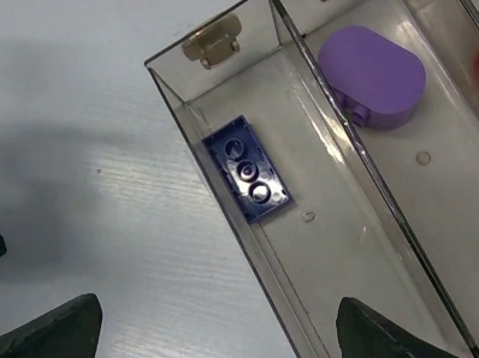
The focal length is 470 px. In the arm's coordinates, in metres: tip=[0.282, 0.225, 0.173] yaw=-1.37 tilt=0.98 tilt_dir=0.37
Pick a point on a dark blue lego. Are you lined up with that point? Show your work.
Dark blue lego: at (241, 159)
Spot straight below the gripper: (270, 301)
Error right in the image ≈ -0.026 m
Error up in the image ≈ 0.089 m
Image right, in the arm's axes = (cos(yaw), sin(yaw)) = (cos(-1.37), sin(-1.37)) = (0.199, -0.980)
Image up, in the arm's axes = (-sin(yaw), cos(yaw)) = (0.980, 0.199)
Move = error right × image right + error up × image up = -0.026 × (0.199, -0.980) + 0.089 × (0.980, 0.199) = (0.082, 0.043) m
Goal = tip + move = (0.282, 0.225) + (0.082, 0.043) = (0.364, 0.268) m
Distance to move = √(0.082² + 0.043²) = 0.093 m
Lined up (within 0.02 m)? 0.093 ≥ 0.02, so no
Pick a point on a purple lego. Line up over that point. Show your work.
Purple lego: at (377, 78)
Spot straight below the gripper: (270, 301)
Error right in the image ≈ 0.058 m
Error up in the image ≈ 0.123 m
Image right, in the arm's axes = (cos(yaw), sin(yaw)) = (cos(-1.37), sin(-1.37)) = (0.199, -0.980)
Image up, in the arm's axes = (-sin(yaw), cos(yaw)) = (0.980, 0.199)
Move = error right × image right + error up × image up = 0.058 × (0.199, -0.980) + 0.123 × (0.980, 0.199) = (0.132, -0.032) m
Goal = tip + move = (0.282, 0.225) + (0.132, -0.032) = (0.414, 0.193) m
Distance to move = √(0.132² + (-0.032)²) = 0.136 m
Lined up before the move (within 0.02 m)? 0.136 ≥ 0.02, so no
